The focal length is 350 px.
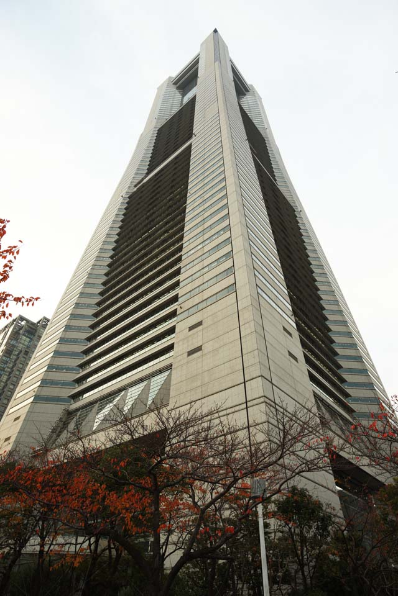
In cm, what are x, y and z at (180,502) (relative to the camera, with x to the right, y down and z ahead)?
(-110, 1189, 2017)

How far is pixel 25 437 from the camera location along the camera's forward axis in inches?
1661

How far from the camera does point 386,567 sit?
15.4 metres

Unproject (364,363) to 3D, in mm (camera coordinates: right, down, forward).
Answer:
(26881, 10682, 56594)

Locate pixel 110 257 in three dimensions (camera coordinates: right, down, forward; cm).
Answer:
(-1718, -790, 6738)

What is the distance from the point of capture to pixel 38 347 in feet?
194

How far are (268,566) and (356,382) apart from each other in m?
44.7

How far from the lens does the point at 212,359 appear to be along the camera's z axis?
31.5 metres

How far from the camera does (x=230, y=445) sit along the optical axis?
59.0ft

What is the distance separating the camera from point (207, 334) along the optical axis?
111 feet

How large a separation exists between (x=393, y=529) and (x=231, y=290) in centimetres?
2277

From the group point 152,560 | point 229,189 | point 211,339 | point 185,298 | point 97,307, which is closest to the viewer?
point 152,560

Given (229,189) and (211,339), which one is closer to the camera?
(211,339)

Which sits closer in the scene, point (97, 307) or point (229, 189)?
point (229, 189)

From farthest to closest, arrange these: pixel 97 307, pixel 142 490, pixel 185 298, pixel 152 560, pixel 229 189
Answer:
pixel 97 307
pixel 229 189
pixel 185 298
pixel 142 490
pixel 152 560

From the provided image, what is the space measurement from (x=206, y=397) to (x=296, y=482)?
914cm

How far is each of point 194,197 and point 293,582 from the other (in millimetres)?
48255

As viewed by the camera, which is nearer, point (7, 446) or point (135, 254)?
point (7, 446)

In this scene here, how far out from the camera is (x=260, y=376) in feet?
88.5

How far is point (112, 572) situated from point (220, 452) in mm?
7905

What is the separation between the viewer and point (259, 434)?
2406 centimetres

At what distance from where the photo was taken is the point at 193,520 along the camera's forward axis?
15.4 metres

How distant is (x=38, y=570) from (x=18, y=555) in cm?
194
